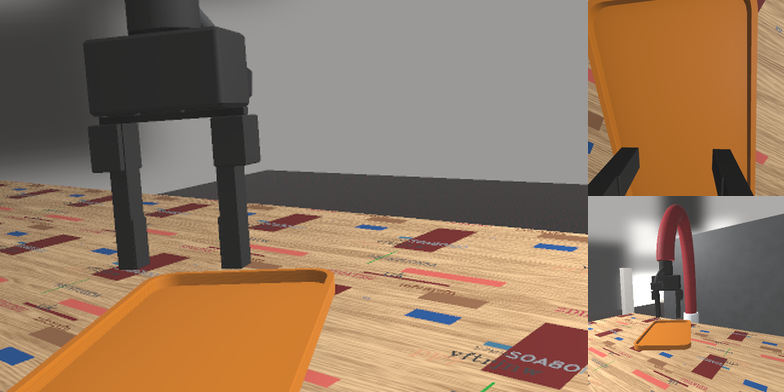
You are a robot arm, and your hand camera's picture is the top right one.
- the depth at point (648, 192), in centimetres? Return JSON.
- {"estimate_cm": 22.0}
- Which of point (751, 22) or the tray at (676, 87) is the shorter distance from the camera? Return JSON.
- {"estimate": "point (751, 22)"}
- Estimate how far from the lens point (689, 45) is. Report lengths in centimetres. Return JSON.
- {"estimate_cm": 16.8}
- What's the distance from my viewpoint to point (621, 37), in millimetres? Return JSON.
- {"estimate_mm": 168}
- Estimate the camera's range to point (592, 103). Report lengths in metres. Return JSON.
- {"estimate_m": 0.191}
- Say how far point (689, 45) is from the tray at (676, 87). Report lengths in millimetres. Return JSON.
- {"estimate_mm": 50}
